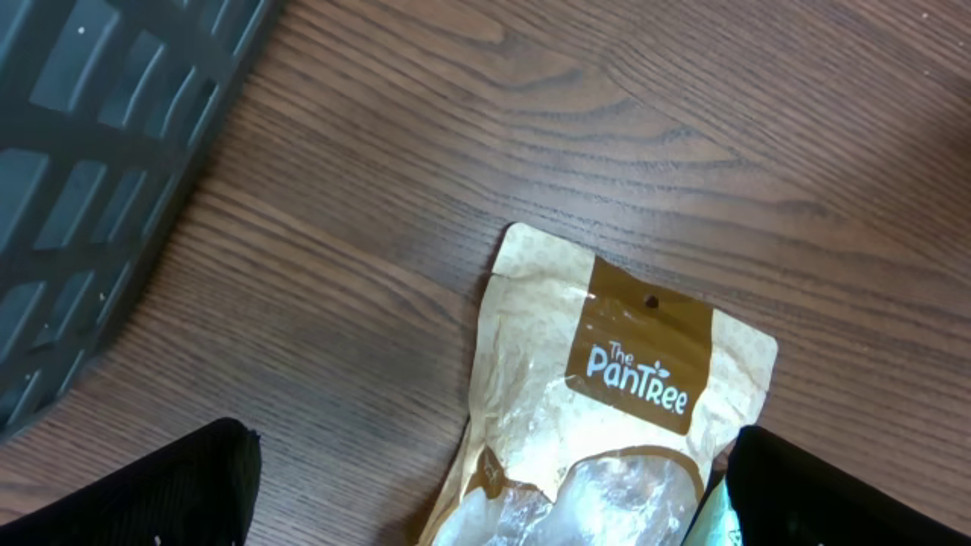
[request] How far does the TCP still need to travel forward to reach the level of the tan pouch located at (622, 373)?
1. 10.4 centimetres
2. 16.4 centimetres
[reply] 1
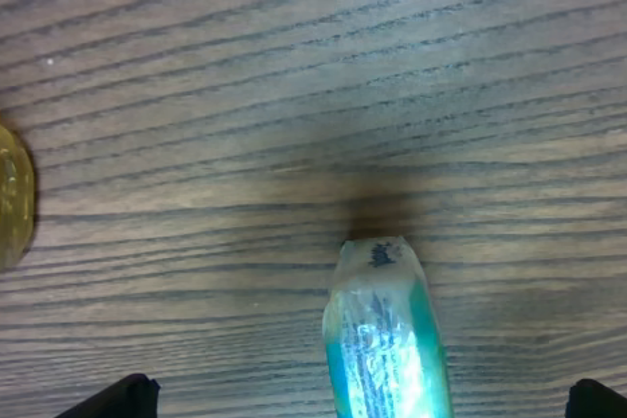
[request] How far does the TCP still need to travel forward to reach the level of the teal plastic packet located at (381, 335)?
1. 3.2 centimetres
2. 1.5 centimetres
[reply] 2
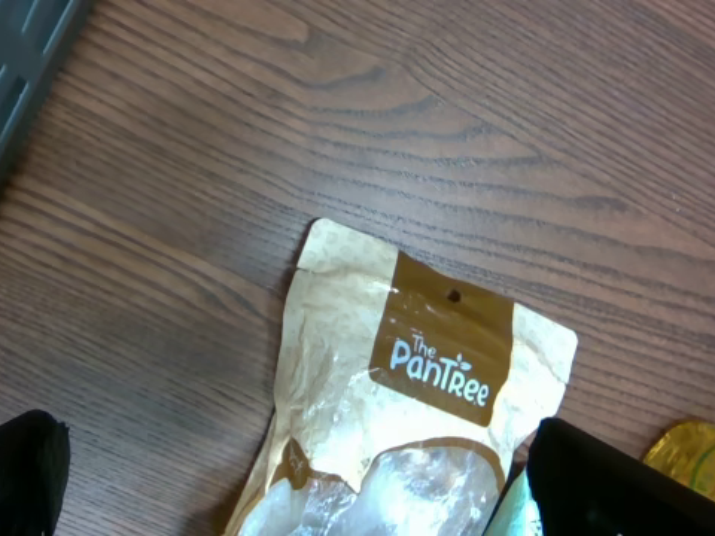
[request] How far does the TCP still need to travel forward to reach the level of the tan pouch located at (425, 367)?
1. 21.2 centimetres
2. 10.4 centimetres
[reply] 2
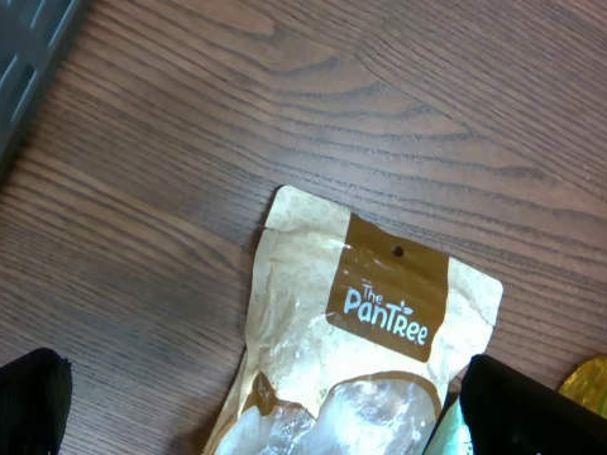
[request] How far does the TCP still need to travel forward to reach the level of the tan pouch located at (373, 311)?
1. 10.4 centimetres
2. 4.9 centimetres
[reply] 1
